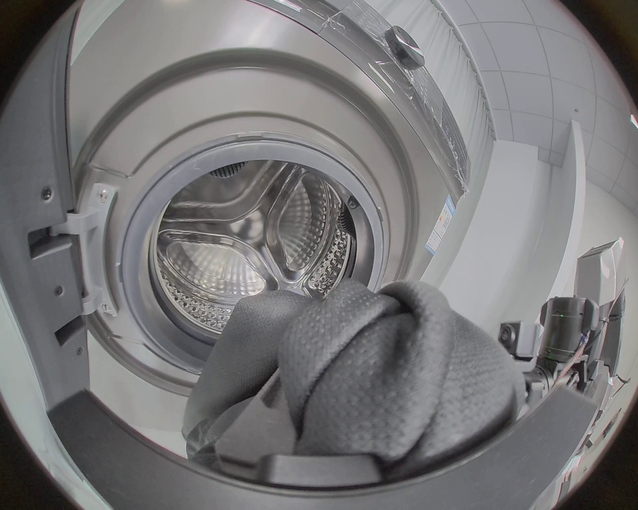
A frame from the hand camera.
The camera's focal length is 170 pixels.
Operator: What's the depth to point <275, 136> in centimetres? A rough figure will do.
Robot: 12 centimetres
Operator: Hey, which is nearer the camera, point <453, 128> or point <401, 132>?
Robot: point <401, 132>
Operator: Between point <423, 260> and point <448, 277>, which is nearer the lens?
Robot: point <423, 260>
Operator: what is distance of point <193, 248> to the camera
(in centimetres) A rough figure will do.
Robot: 39 centimetres
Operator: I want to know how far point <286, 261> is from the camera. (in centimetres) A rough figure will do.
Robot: 52 centimetres
